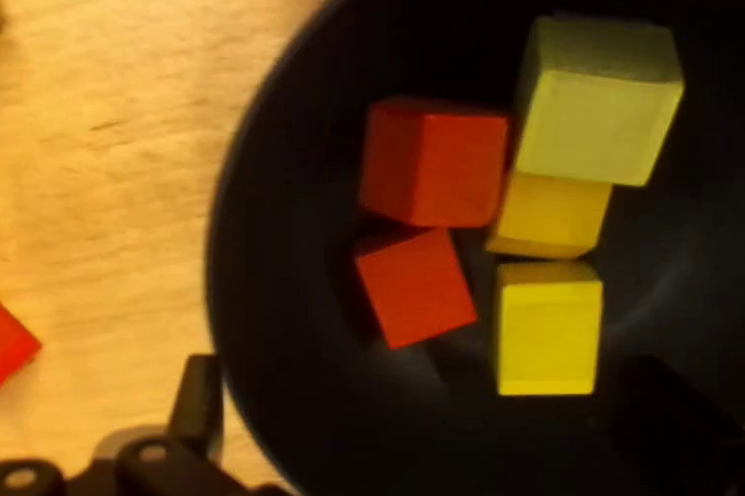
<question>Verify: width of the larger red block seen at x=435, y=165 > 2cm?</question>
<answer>Yep</answer>
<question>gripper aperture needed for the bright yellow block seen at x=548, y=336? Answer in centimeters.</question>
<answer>2.7</answer>
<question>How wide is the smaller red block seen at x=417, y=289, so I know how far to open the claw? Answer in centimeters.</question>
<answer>2.7</answer>
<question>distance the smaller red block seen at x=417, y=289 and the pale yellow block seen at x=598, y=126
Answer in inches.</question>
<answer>2.5</answer>
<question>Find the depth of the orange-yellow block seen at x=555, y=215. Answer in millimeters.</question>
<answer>195</answer>
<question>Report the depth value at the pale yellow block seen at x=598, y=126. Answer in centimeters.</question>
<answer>17.1</answer>
